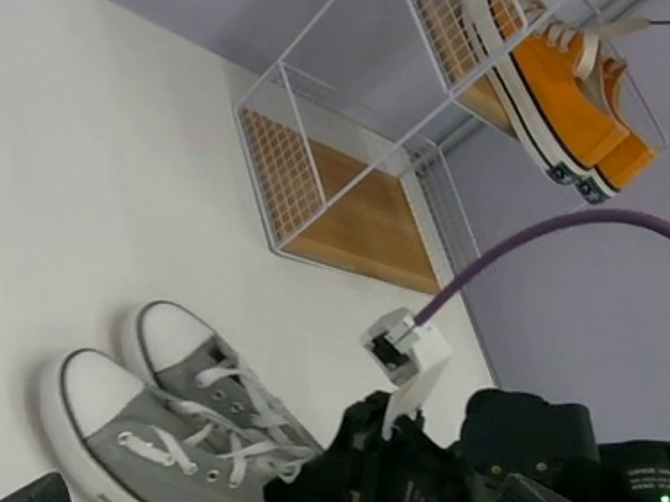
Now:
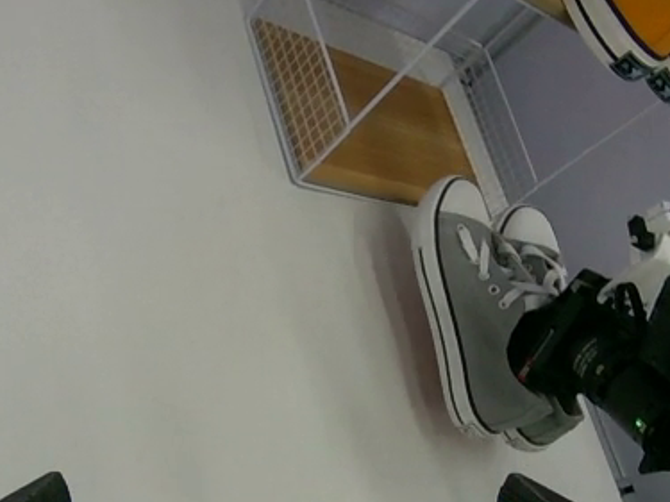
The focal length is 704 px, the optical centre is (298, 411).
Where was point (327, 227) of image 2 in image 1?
[301, 292]
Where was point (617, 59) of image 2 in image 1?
[552, 167]
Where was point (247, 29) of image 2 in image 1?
[234, 116]
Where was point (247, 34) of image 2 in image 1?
[234, 120]
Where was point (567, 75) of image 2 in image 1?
[508, 175]
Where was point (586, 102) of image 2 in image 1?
[525, 199]
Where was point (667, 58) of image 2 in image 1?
[592, 169]
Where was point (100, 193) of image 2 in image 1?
[109, 249]
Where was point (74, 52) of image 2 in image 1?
[89, 126]
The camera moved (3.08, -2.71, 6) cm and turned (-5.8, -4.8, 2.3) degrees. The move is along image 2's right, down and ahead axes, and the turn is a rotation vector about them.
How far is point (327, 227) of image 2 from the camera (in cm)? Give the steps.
Match in image 1: (301, 292)
Lens distortion: small
With the camera's turn undone = (301, 292) rotated by (5.8, 4.8, -2.3) degrees = (355, 215)
Disparity in x = 355 - 327 = 28 px
Pixels from centre = 355 - 298 = 57 px
Depth = (focal length * move right - pixels from centre * move ahead) / disparity = (704 * 3.08 - 57 * 6) / 28 = (2168.32 - 342) / 28 = 1826.32 / 28 = 65.2 cm
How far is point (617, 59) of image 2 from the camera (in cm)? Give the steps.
Match in image 1: (552, 167)
Lens distortion: small
With the camera's turn undone = (552, 167) rotated by (5.8, 4.8, -2.3) degrees = (621, 61)
Disparity in x = 621 - 617 = 4 px, too small to triangulate
Depth by eye ~ 50.4 cm
